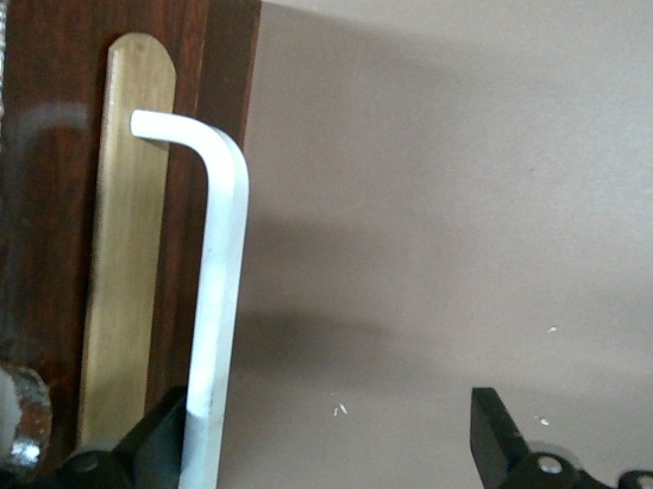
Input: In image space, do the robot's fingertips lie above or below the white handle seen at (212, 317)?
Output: In the image, the robot's fingertips are below the white handle seen at (212, 317).
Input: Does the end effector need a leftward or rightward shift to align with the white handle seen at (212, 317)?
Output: That's left.
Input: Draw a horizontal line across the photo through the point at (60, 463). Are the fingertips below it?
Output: No.
